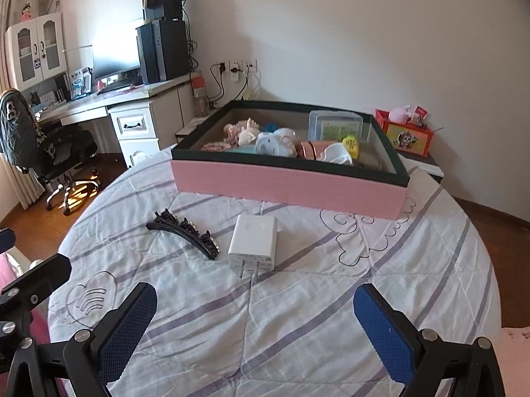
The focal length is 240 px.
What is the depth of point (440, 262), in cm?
19.2
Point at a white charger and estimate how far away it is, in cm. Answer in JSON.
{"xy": [254, 235], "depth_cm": 21.1}
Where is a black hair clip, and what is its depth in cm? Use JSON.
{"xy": [165, 221], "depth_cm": 24.1}
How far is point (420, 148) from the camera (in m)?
1.046
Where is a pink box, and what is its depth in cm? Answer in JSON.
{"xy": [299, 182], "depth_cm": 25.2}
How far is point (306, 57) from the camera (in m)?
1.093
